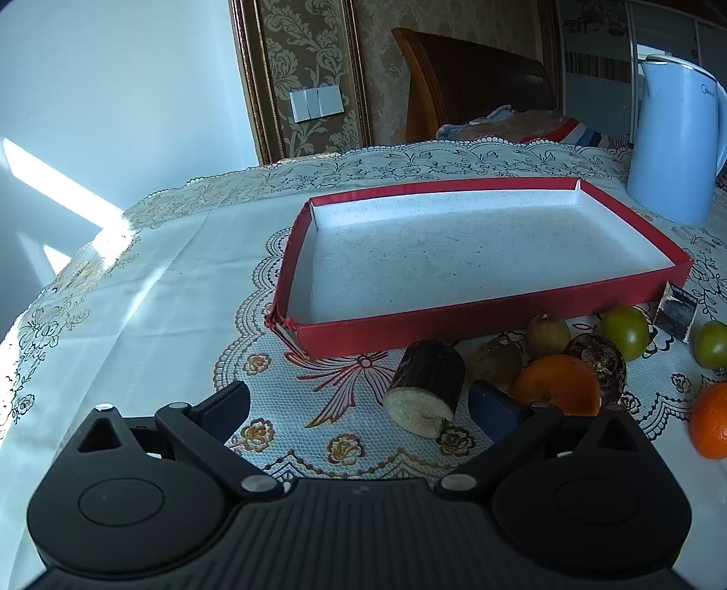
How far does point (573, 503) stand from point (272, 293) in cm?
24.4

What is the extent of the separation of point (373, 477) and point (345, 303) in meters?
0.127

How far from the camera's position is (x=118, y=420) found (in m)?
0.075

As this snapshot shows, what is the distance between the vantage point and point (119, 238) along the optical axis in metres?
0.441

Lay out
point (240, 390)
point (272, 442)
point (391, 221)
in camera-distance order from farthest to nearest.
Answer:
1. point (391, 221)
2. point (272, 442)
3. point (240, 390)

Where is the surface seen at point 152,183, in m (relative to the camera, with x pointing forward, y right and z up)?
(0.693, -0.512, 0.294)

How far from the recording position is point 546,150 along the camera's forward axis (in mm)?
535

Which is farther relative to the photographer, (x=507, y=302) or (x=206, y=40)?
(x=206, y=40)

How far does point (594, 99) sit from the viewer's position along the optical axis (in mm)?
2336

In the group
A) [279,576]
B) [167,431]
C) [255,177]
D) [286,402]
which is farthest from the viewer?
[255,177]

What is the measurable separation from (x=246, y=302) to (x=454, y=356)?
168 mm

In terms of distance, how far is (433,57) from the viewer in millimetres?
1018

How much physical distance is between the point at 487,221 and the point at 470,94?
124.5cm

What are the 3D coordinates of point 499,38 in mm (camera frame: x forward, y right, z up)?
(1428, 827, 1558)

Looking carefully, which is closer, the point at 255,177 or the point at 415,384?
the point at 415,384

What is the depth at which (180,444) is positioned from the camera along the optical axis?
7.3cm

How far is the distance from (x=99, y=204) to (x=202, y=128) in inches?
12.46

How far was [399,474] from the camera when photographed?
0.139 metres

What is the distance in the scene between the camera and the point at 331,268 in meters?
0.277

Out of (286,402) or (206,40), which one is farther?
(206,40)

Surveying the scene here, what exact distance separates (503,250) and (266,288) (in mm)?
200

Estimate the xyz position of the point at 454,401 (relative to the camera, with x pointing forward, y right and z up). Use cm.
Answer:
(14.4, 4.2, -4.5)

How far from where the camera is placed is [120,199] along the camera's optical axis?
2.141ft
